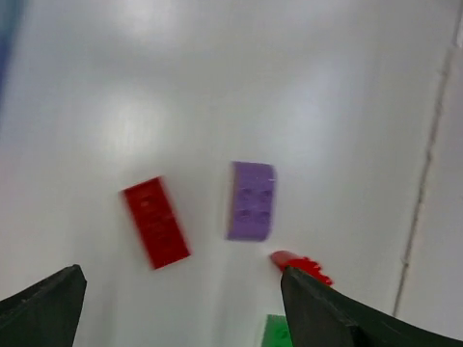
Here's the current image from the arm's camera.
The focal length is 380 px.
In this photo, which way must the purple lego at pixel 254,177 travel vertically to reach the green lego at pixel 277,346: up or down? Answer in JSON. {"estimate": "down"}
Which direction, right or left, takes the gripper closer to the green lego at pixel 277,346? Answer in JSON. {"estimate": "right"}
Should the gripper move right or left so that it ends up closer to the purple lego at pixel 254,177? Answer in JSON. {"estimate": "right"}
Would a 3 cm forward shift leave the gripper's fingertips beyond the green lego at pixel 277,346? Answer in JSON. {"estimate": false}
